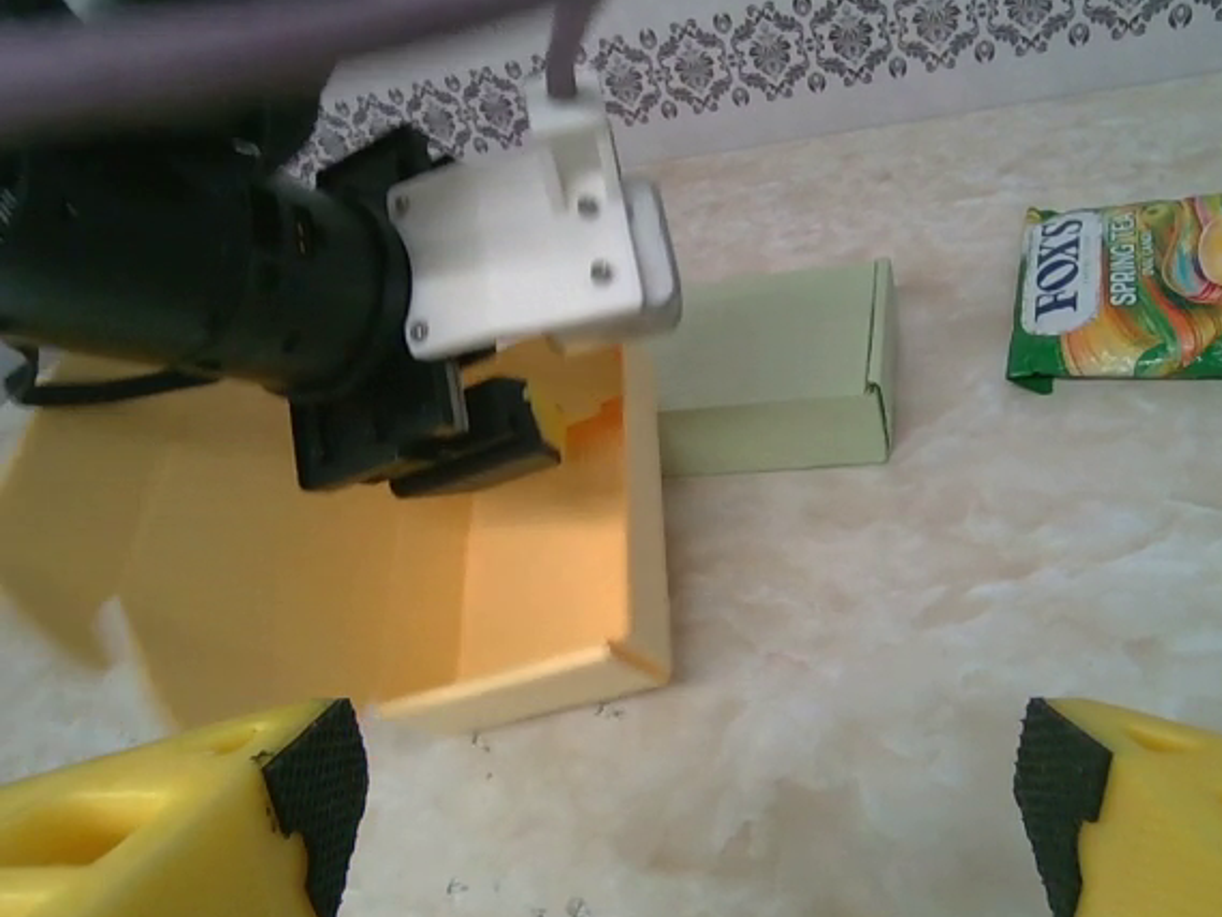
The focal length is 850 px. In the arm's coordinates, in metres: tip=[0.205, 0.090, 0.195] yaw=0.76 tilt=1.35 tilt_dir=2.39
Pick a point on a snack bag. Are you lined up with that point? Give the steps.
Snack bag: pixel (1193, 284)
Spot straight below the gripper: below the picture
Gap right in the picture: about 0.185 m
Gap up in the picture: about 0.271 m
Picture right, in the arm's axes = (cos(yaw), sin(yaw)) = (cos(0.76), sin(0.76)) = (0.725, 0.689)
Picture up, in the arm's axes = (-sin(yaw), cos(yaw)) = (-0.689, 0.725)
Move = gap right * picture right + gap up * picture up = 0.185 * (0.725, 0.689) + 0.271 * (-0.689, 0.725) = (-0.053, 0.324) m
Goal = tip + move = (0.205, 0.090) + (-0.053, 0.324) = (0.152, 0.414) m
Distance to move = sqrt((-0.053)^2 + 0.324^2) = 0.328 m
Lined up (within 0.02 m)? 0.328 >= 0.02, so no
